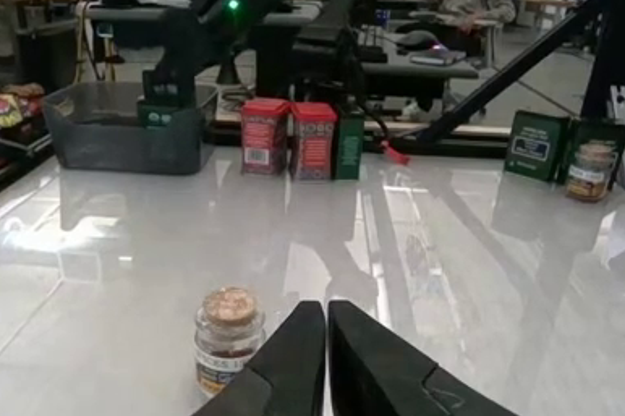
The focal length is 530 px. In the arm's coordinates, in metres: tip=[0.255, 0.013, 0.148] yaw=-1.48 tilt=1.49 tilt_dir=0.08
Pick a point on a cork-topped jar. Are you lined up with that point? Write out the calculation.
Cork-topped jar: at (229, 319)
Going straight down, the gripper lands: below the image
Gap right in the image ≈ -0.033 m
Gap up in the image ≈ 0.142 m
Image right, in the arm's axes = (cos(yaw), sin(yaw)) = (cos(-1.48), sin(-1.48)) = (0.091, -0.996)
Image up, in the arm's axes = (-sin(yaw), cos(yaw)) = (0.996, 0.091)
Move = gap right × image right + gap up × image up = -0.033 × (0.091, -0.996) + 0.142 × (0.996, 0.091) = (0.138, 0.046) m
Goal = tip + move = (0.255, 0.013) + (0.138, 0.046) = (0.393, 0.059) m
Distance to move = √(0.138² + 0.046²) = 0.145 m
Lined up (within 0.02 m)? 0.145 ≥ 0.02, so no
